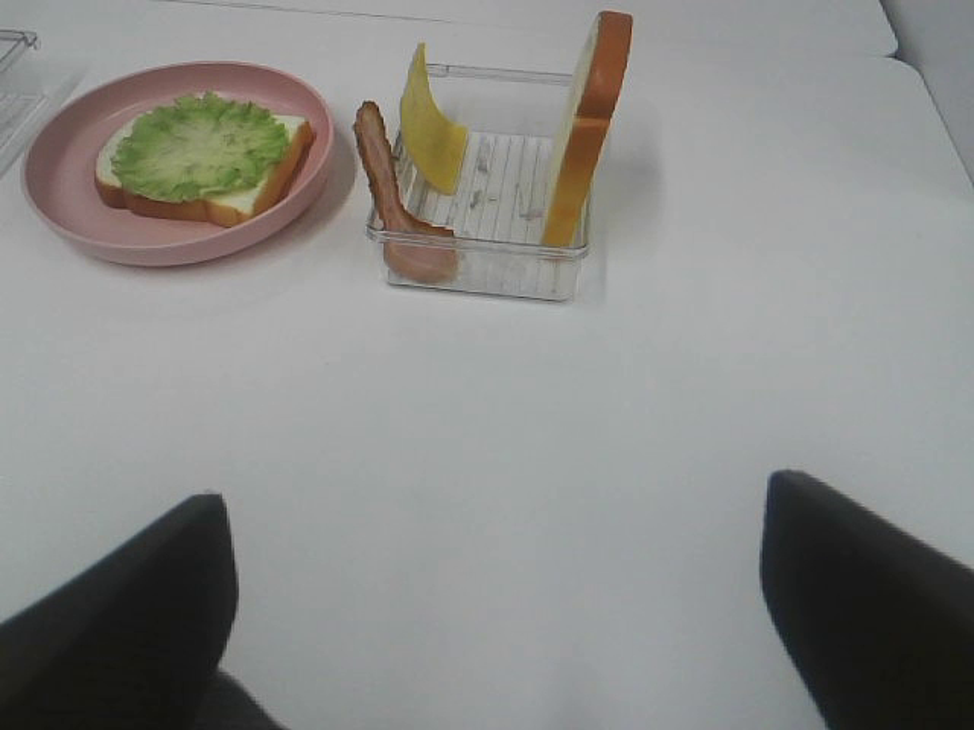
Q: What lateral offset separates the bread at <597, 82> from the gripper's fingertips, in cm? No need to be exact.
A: Right by 7 cm
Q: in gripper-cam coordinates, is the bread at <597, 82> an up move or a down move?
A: Up
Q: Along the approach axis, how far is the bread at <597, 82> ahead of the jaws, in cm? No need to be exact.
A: 33 cm
